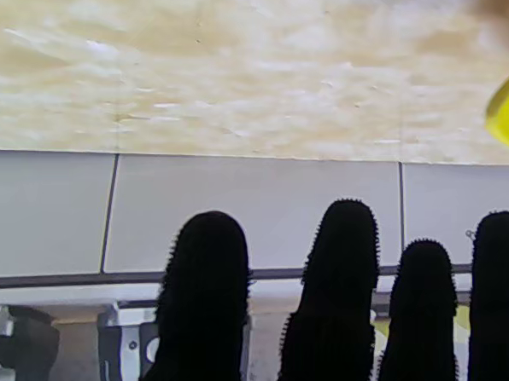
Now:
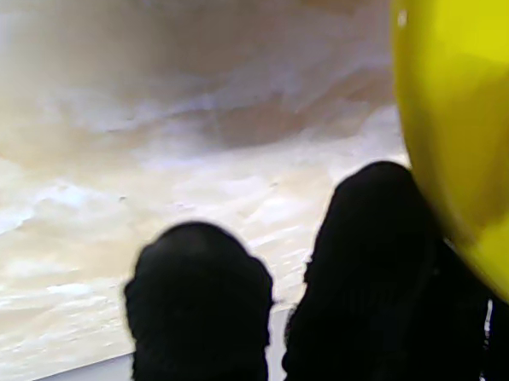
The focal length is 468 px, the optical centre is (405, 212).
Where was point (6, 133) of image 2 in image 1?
out of view
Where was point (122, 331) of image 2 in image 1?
[104, 120]
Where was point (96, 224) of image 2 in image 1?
out of view
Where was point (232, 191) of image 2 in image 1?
[293, 4]
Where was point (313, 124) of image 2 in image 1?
out of view
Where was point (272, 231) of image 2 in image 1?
[296, 60]
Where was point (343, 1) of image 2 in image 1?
out of view
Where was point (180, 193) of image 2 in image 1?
out of view
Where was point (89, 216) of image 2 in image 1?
out of view
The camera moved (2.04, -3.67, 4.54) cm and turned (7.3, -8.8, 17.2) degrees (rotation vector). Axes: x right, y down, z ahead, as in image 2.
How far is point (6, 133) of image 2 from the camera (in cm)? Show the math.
Match in image 1: out of view, so can't triangulate
Estimated depth ≈ 9.1 cm
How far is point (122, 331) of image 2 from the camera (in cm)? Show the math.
Match in image 1: (104, 120)
Lens distortion: small
Corrected for the turn = (104, 120) rotated by (-7.3, 8.8, -17.2) degrees = (194, 259)
Parallax in x = 194 − 122 = 72 px
Pixels from centre = 194 − 405 = -211 px
Depth = (focal length × move right − pixels from centre × move ahead) / parallax = (468 × 2.04 − (-211) × 4.54) / 72 = (954.72 − (-957.94)) / 72 = 1912.66 / 72 = 26.6 cm
